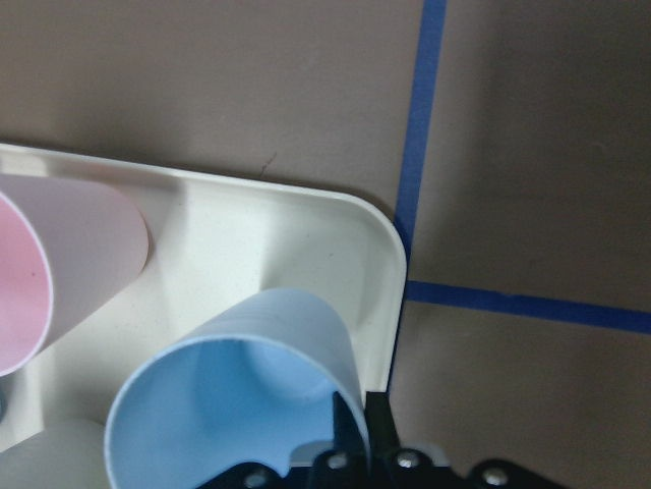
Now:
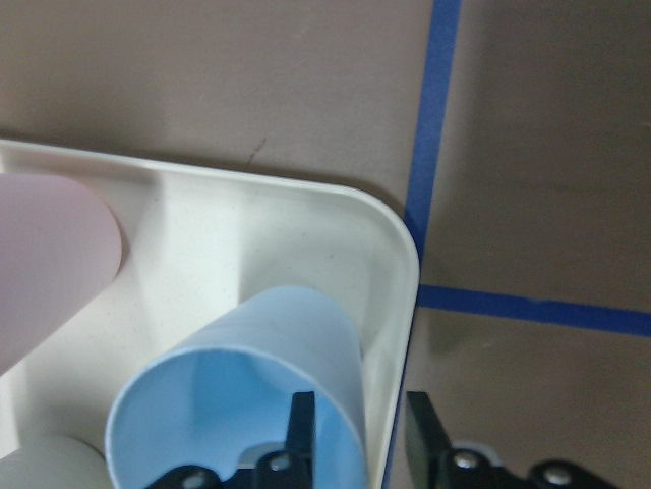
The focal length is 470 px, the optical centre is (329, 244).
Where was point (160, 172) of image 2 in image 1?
[184, 180]
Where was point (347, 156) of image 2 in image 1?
[345, 168]
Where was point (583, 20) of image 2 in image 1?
[542, 58]
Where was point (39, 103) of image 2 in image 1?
[81, 120]
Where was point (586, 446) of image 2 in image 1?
[554, 427]
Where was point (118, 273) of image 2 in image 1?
[143, 269]
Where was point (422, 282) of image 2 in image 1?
[409, 278]
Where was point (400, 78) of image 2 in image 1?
[391, 104]
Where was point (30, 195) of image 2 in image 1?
[78, 195]
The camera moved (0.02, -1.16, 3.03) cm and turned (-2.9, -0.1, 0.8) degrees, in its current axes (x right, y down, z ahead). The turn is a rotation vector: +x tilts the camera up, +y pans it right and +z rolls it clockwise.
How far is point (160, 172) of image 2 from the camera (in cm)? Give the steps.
Same point in image 1: (184, 180)
Lens distortion: small
Without the rotation = (184, 180) rotated by (2.9, 0.1, -0.8) degrees = (183, 158)
Parallax in x = 183 − 160 = 23 px
Pixels from centre = 183 − 329 = -146 px
Depth = (focal length × move right − pixels from centre × move ahead) ÷ parallax = (470 × 0.02 − (-146) × 3.03) ÷ 23 = (9.4 − (-442.38)) ÷ 23 = 451.78 ÷ 23 = 19.6 cm
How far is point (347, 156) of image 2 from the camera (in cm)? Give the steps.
Same point in image 1: (345, 168)
Lens distortion: small
Without the rotation = (345, 168) rotated by (2.9, 0.1, -0.8) degrees = (345, 143)
Parallax in y = 143 − 156 = -13 px
Pixels from centre = 143 − 244 = -101 px
Depth = (focal length × move down − pixels from centre × move ahead) ÷ parallax = (470 × (-1.16) − (-101) × 3.03) ÷ (-13) = (-545.2 − (-306.03)) ÷ (-13) = -239.17 ÷ (-13) = 18.4 cm
